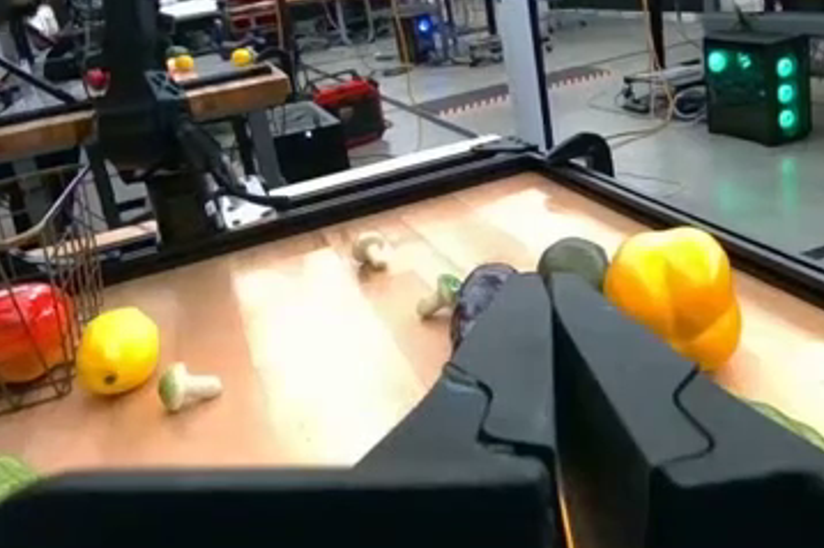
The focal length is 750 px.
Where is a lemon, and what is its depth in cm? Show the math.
Position in the image: (118, 337)
Edge pixels: (117, 309), (117, 392)
Size in the image = 392 - 309 = 83 px
Actual size ≈ 5.5 cm
Depth = focal length * actual size / size in the image = 750 * 5.5 / 83 = 49.7 cm
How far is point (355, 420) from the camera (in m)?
0.434
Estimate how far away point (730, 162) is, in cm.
337.0
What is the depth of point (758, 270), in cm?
54.1
